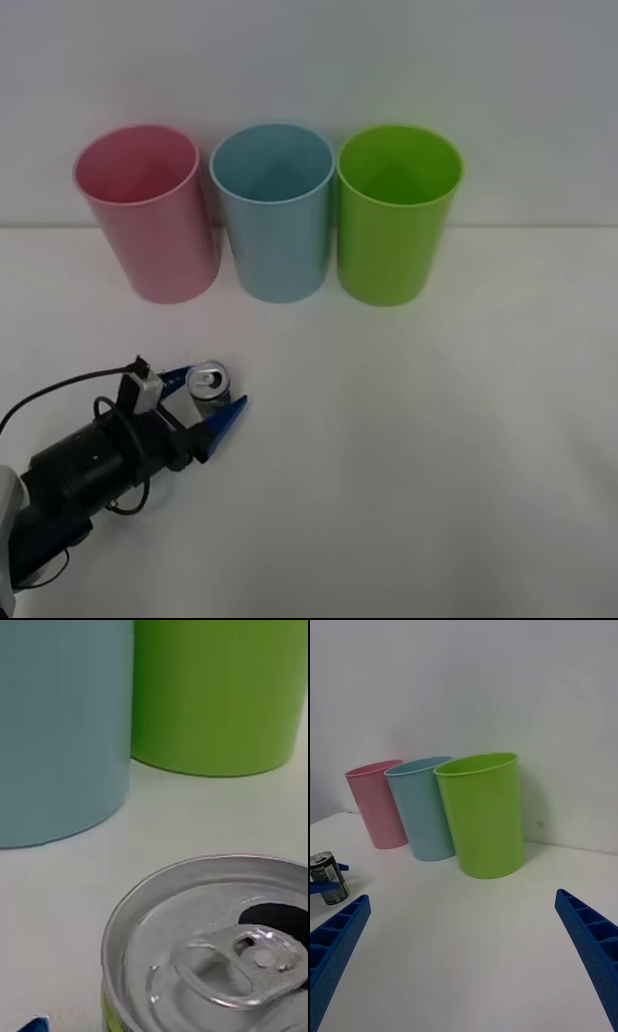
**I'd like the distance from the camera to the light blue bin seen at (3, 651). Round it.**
0.23 m.

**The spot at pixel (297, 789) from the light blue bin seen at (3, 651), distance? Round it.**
0.21 m.

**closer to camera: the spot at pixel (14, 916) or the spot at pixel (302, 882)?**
The spot at pixel (302, 882).

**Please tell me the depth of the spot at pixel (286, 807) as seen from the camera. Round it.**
0.34 m.

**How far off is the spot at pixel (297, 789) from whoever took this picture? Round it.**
0.36 m.

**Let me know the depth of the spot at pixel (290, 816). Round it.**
0.33 m.

